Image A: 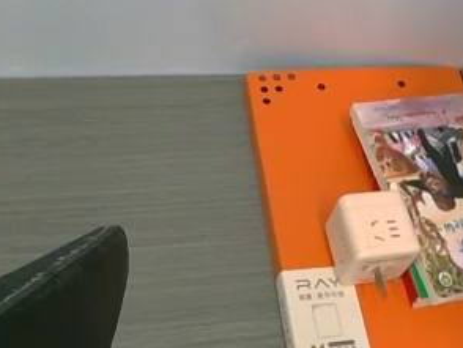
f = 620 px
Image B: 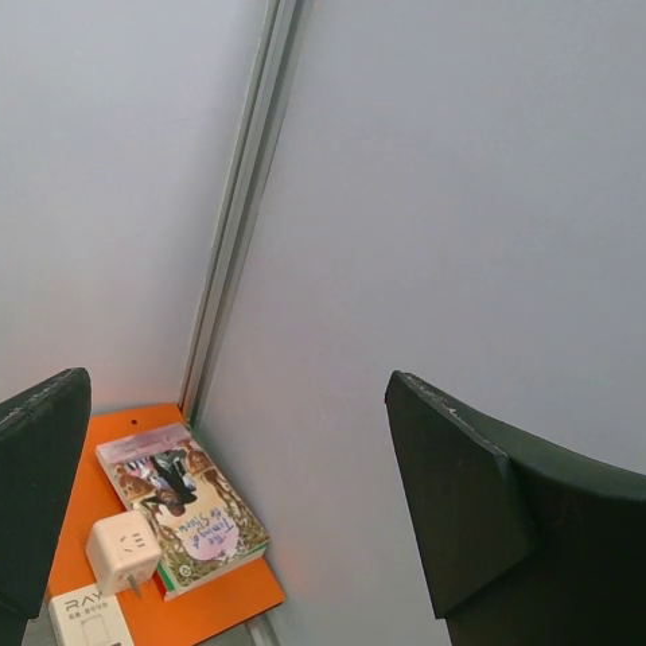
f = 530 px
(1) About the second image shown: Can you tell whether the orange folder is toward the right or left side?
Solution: left
